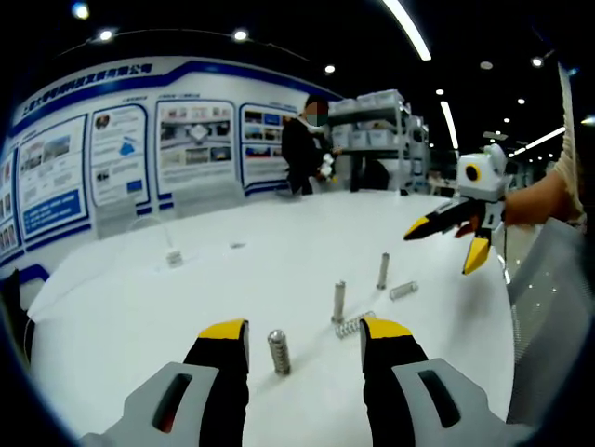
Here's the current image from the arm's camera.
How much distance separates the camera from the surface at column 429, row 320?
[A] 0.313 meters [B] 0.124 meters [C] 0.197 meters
C
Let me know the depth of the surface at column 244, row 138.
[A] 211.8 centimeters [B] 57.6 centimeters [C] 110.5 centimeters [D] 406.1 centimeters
A
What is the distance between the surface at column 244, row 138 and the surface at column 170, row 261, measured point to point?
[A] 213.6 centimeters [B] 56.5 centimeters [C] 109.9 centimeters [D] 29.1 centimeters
A
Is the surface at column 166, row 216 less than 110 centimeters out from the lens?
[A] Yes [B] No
B
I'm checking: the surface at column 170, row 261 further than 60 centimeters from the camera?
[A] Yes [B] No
B
